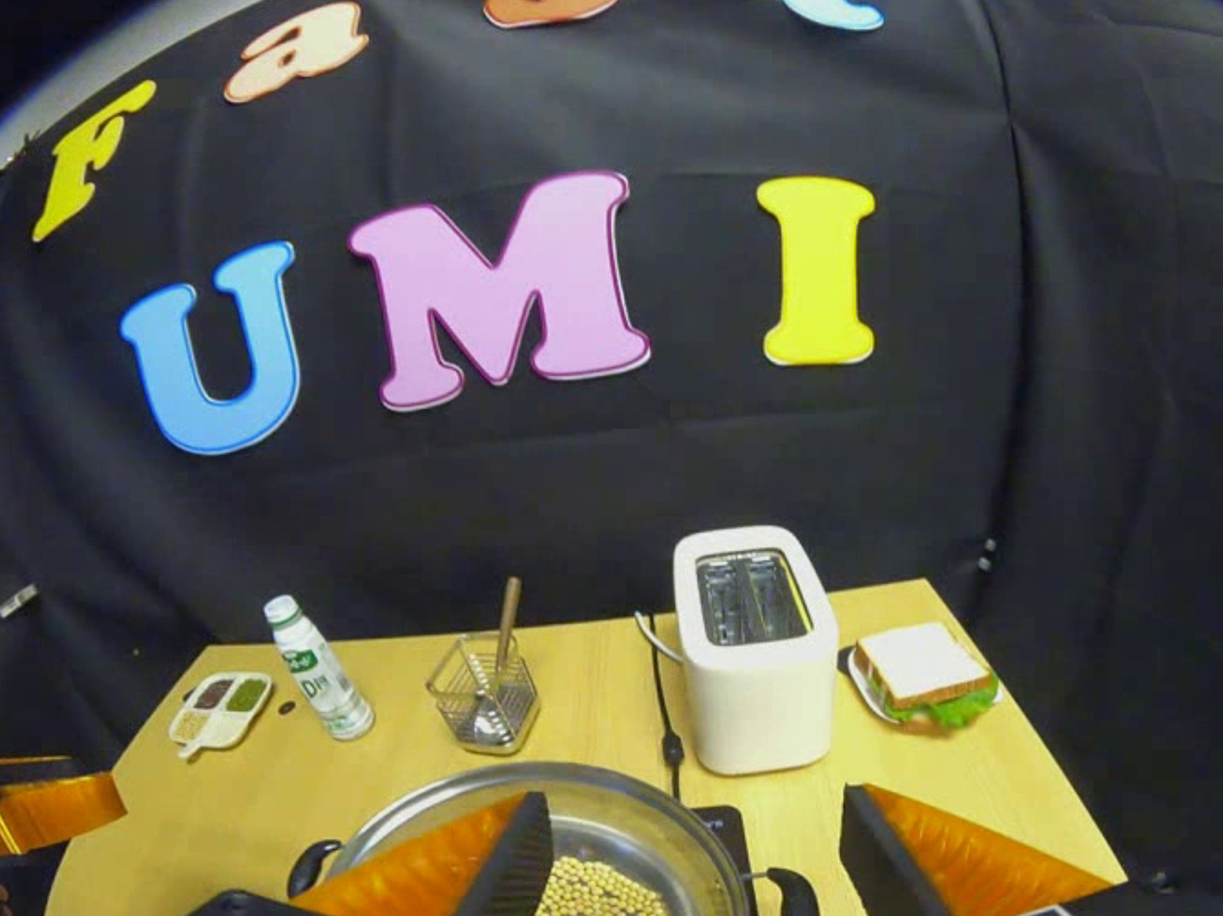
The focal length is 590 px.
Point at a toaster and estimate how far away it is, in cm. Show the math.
Position in the image: (752, 648)
Edges: (677, 655), (838, 644)
Span in the image = √((838 - 677)² + (655 - 644)²) = 161 px
True span ≈ 12.8 cm
Distance = focal length · true span / span in the image = 590 · 12.8 / 161 = 46.9 cm
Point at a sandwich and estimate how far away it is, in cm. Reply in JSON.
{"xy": [920, 677], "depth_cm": 53.2}
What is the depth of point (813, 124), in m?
0.632
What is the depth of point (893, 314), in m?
0.786
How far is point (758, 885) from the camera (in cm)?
38.8
